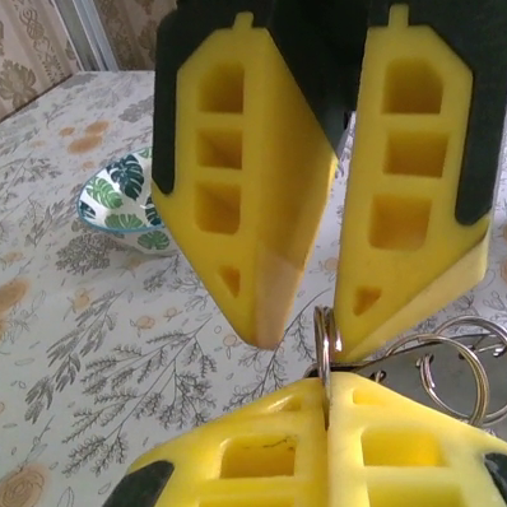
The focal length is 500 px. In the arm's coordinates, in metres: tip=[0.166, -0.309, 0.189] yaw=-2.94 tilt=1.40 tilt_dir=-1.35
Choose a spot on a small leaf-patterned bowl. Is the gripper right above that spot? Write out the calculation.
Small leaf-patterned bowl: at (117, 204)
Where the gripper would land: below the picture
Error right in the picture ≈ -0.189 m
Error up in the picture ≈ 0.290 m
Picture right, in the arm's axes = (cos(yaw), sin(yaw)) = (cos(-2.94), sin(-2.94)) = (-0.980, -0.200)
Picture up, in the arm's axes = (-sin(yaw), cos(yaw)) = (0.200, -0.980)
Move = error right · picture right + error up · picture up = -0.189 · (-0.980, -0.200) + 0.290 · (0.200, -0.980) = (0.243, -0.246) m
New position = tip + move = (0.166, -0.309) + (0.243, -0.246) = (0.409, -0.555) m
Length of the move = √(0.243² + (-0.246)²) = 0.346 m
Lined up (within 0.02 m)? 0.346 ≥ 0.02, so no
